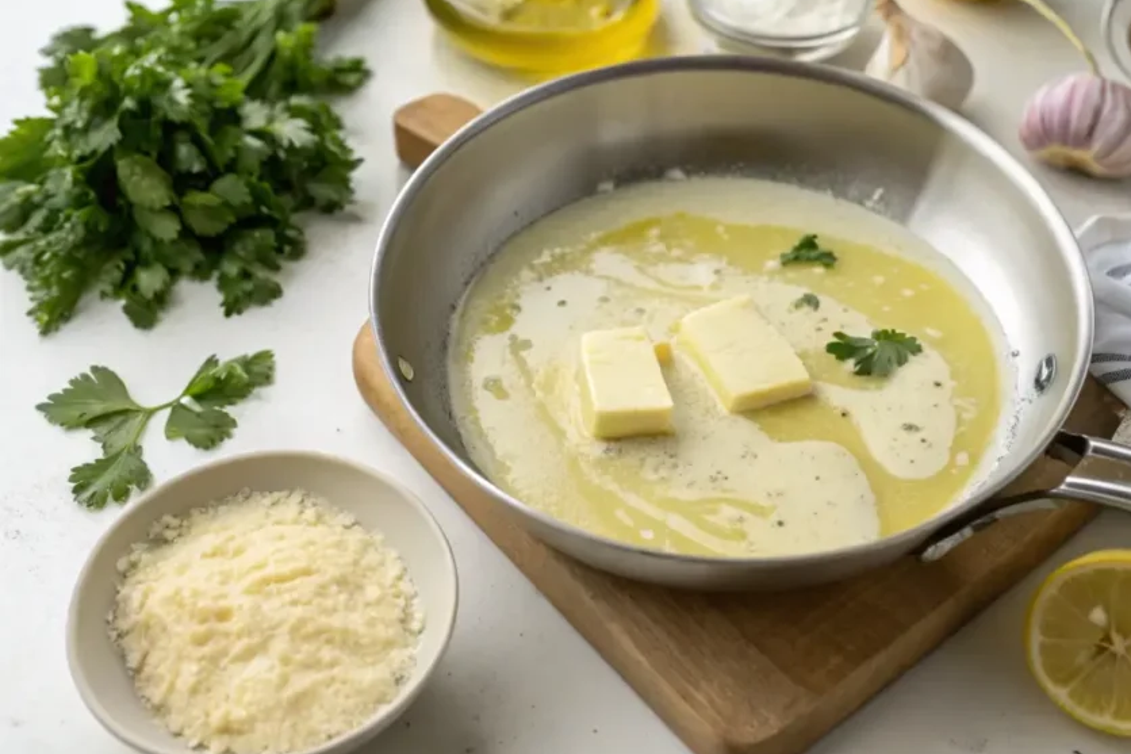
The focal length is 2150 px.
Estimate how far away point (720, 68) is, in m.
0.781
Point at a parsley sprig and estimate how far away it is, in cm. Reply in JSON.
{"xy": [131, 421], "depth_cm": 71.9}
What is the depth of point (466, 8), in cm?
84.5
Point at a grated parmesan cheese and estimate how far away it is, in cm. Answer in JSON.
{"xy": [265, 624], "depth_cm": 62.4}
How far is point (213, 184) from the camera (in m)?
0.759
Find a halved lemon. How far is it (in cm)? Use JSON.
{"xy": [1126, 640], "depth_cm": 65.0}
